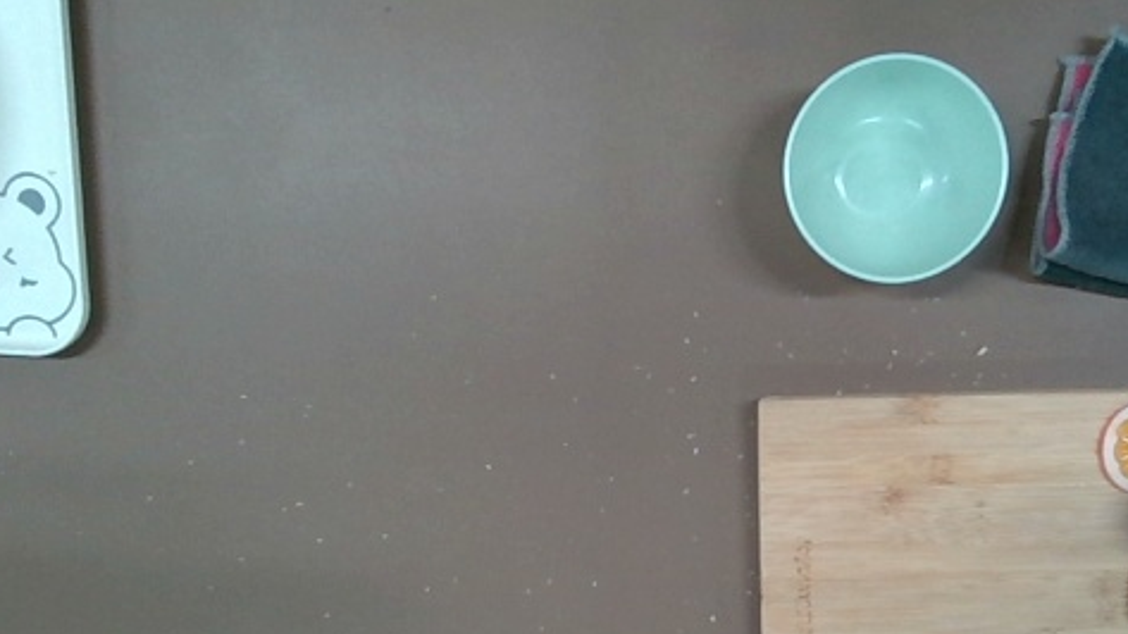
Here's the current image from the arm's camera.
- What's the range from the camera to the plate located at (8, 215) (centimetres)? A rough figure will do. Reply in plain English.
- The estimated depth of the plate located at (8, 215) from the camera is 56 centimetres.
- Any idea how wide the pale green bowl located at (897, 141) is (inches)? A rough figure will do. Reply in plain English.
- The pale green bowl located at (897, 141) has a width of 5 inches.
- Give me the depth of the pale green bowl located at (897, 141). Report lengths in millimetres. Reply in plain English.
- Measured from the camera, the pale green bowl located at (897, 141) is 522 millimetres away.
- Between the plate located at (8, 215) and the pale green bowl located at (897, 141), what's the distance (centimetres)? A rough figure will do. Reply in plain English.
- The actual distance between the plate located at (8, 215) and the pale green bowl located at (897, 141) is close to 54 centimetres.
